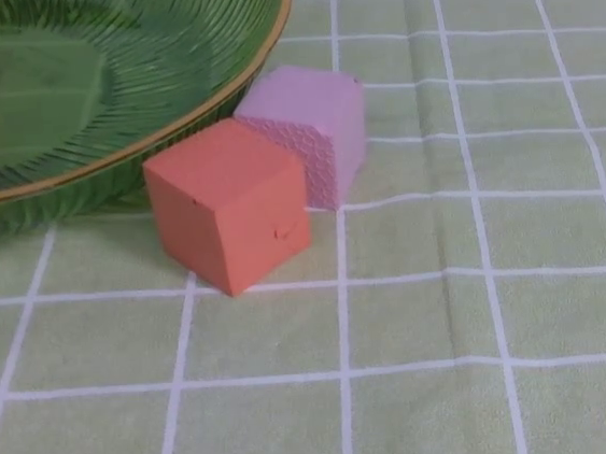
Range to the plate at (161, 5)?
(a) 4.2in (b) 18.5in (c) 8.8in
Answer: (b) 18.5in
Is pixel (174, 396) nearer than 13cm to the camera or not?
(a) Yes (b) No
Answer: (b) No
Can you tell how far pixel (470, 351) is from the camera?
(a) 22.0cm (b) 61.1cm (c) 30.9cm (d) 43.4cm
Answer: (c) 30.9cm
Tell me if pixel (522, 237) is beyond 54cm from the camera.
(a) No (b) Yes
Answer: (a) No
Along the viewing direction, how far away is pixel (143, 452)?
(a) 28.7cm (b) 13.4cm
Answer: (a) 28.7cm
